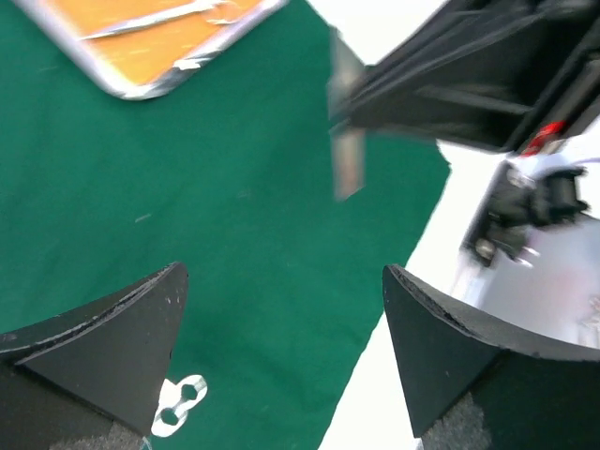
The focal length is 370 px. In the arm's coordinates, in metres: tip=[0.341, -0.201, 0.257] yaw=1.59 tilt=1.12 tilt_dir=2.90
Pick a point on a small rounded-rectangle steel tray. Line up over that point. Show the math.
Small rounded-rectangle steel tray: pixel (142, 89)
Spot straight below the gripper: (180, 282)
Gap right in the image: about -0.050 m
Gap up in the image: about 0.183 m
Image right, in the arm's axes = (cos(yaw), sin(yaw)) = (cos(1.59), sin(1.59)) = (-0.019, 1.000)
Image up, in the arm's axes = (-sin(yaw), cos(yaw)) = (-1.000, -0.019)
Move = gap right * image right + gap up * image up = -0.050 * (-0.019, 1.000) + 0.183 * (-1.000, -0.019) = (-0.182, -0.053) m
Target = tip + move = (0.341, -0.201) + (-0.182, -0.053) = (0.159, -0.254) m
Length of the move = sqrt((-0.182)^2 + (-0.053)^2) = 0.190 m
Already lined up (within 0.02 m)? 0.190 >= 0.02, so no
